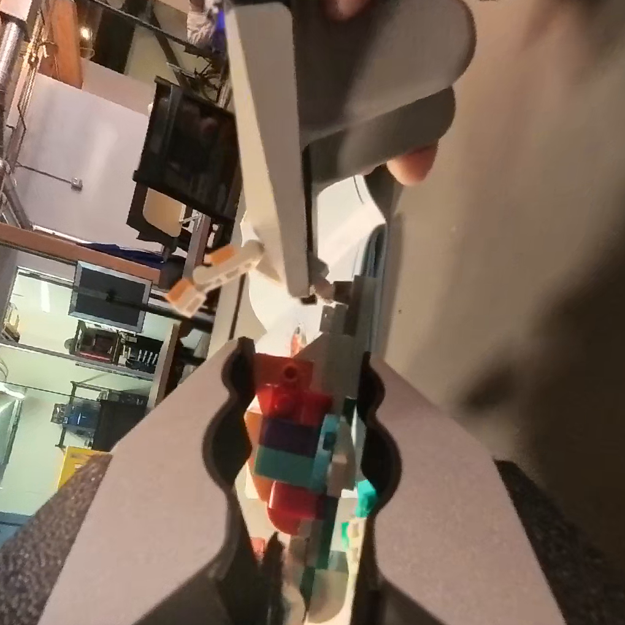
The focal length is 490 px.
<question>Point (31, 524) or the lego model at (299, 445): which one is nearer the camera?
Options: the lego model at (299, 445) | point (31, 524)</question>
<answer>point (31, 524)</answer>
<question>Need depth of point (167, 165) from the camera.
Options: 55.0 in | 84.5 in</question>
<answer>84.5 in</answer>
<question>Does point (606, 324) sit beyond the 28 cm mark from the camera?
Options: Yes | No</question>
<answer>No</answer>
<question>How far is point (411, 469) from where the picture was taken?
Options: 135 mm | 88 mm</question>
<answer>88 mm</answer>
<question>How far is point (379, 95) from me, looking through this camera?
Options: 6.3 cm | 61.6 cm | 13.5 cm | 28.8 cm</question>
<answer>13.5 cm</answer>
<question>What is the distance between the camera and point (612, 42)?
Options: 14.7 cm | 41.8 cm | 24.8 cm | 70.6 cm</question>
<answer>14.7 cm</answer>
